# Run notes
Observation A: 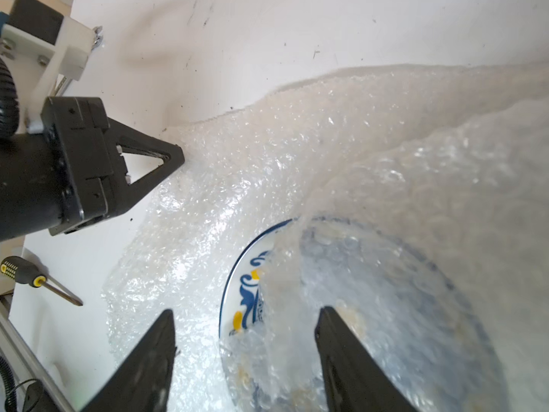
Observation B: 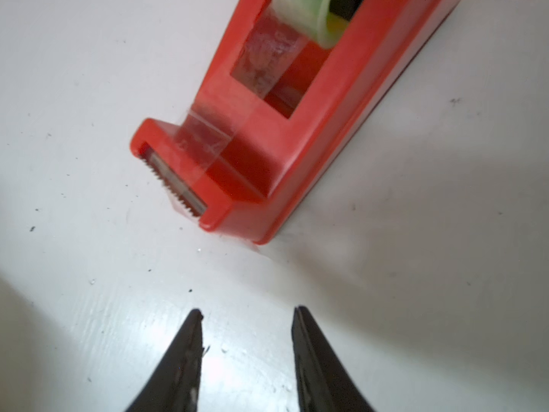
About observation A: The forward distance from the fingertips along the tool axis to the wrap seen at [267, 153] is 12.8cm.
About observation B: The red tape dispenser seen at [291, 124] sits 7.2cm from the gripper's fingertips.
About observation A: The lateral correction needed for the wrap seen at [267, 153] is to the right.
